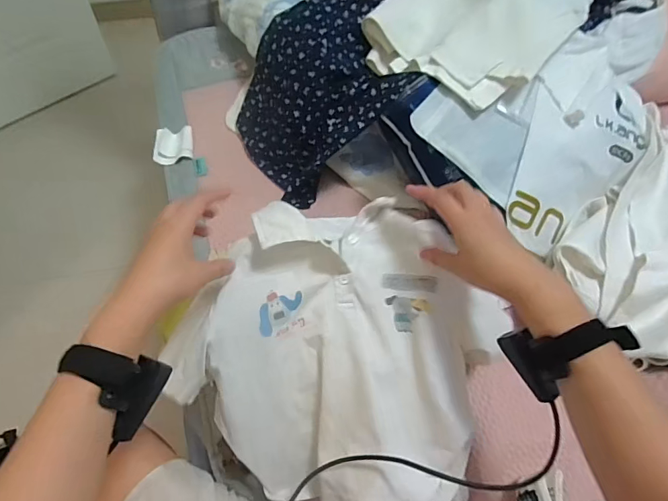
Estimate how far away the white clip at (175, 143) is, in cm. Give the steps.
Opposite edges: (153, 145), (193, 145)
True size ~ 6.9 cm
Size in pixels = 193 - 153 = 40 px
Focal length ~ 430 px
Depth = focal length * true size / size in pixels = 430 * 6.9 / 40 = 74.2 cm
